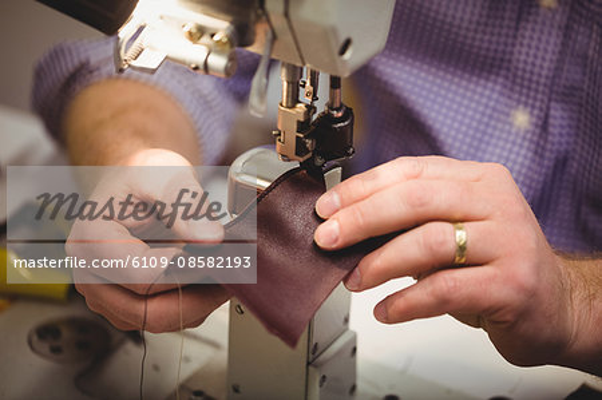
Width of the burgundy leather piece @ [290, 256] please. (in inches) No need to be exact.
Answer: 3 inches
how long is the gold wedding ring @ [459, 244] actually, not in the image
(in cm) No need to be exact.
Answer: 2 centimetres
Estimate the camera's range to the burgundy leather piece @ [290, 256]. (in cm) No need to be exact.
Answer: 43 centimetres
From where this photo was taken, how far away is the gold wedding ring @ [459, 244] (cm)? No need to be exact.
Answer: 42 centimetres
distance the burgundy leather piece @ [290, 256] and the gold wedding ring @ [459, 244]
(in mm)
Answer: 80 millimetres
